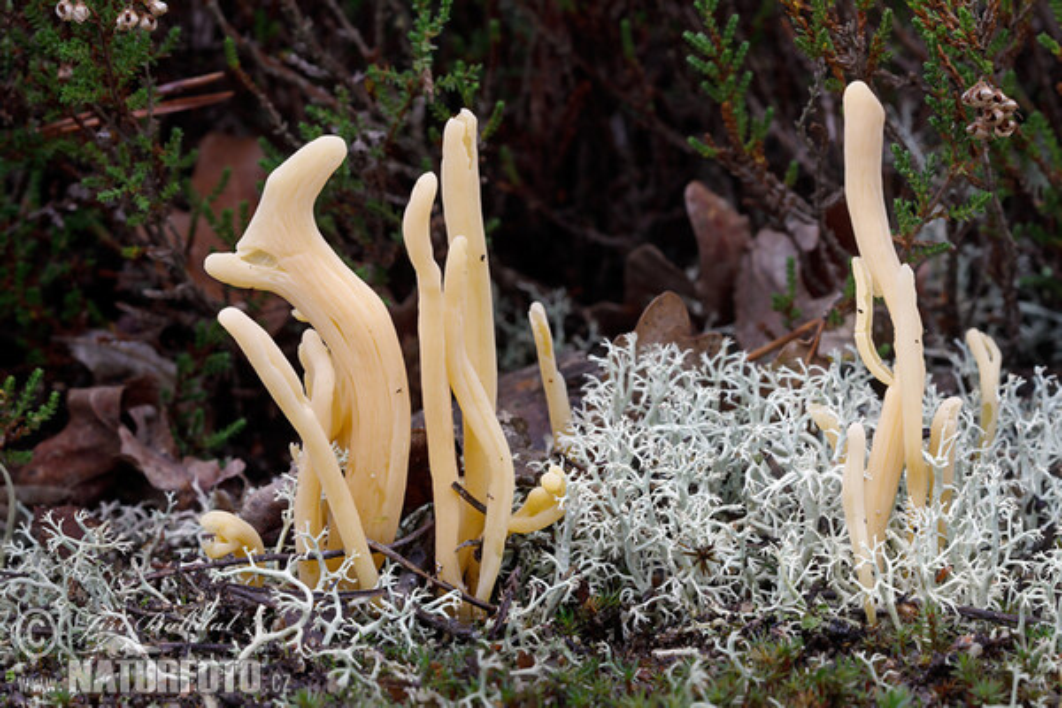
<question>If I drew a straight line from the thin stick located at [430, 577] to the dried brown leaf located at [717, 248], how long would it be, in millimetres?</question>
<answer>Approximately 114mm</answer>
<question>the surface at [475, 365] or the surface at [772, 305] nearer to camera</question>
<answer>The surface at [475, 365]</answer>
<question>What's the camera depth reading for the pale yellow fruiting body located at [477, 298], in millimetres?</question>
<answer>Approximately 201mm</answer>
